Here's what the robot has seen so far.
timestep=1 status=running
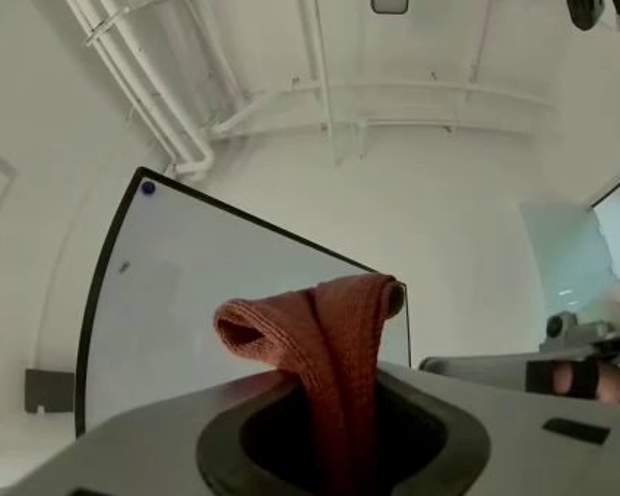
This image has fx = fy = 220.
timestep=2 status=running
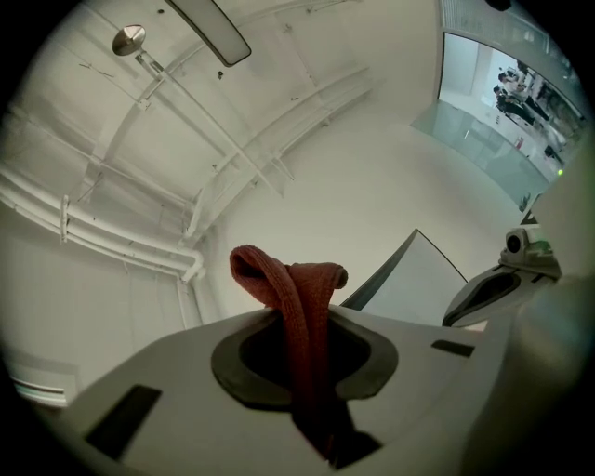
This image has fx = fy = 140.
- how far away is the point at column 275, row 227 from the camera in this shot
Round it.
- 5 feet
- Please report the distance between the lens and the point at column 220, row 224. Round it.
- 6 feet
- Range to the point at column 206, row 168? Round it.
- 5 feet
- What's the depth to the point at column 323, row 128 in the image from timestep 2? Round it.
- 6 feet
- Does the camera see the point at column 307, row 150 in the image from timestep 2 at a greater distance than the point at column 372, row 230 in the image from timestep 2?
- yes
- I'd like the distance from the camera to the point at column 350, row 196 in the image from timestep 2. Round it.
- 4 feet
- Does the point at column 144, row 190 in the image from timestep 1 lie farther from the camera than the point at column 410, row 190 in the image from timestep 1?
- no
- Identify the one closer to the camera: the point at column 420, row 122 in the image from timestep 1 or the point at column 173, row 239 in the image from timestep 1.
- the point at column 173, row 239 in the image from timestep 1
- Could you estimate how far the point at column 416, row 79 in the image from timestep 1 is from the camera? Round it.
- 5 feet
